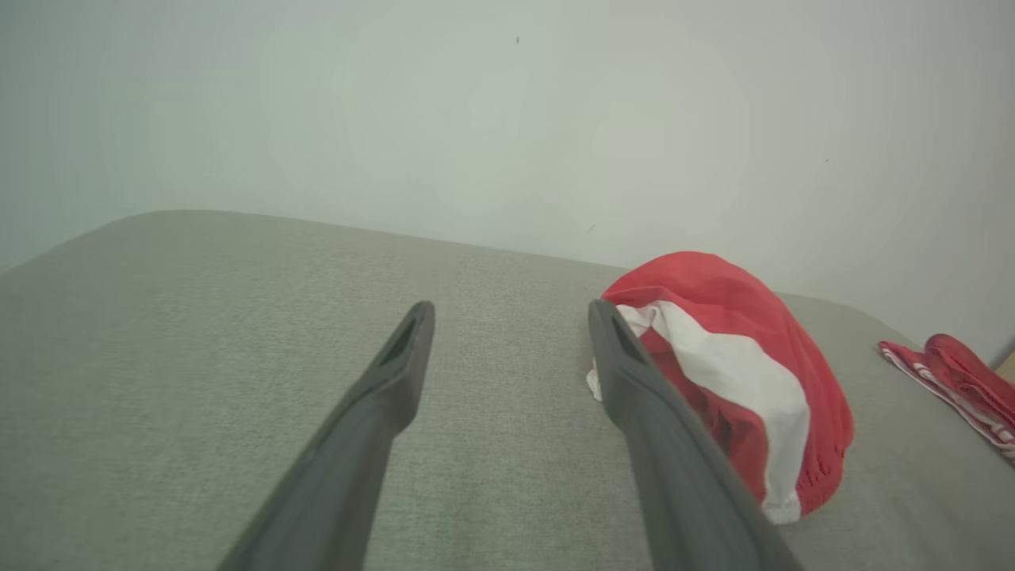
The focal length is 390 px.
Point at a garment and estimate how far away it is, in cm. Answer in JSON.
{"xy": [737, 373], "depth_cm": 18.8}
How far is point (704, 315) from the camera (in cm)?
24.2
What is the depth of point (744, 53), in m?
0.552
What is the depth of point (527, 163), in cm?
59.2
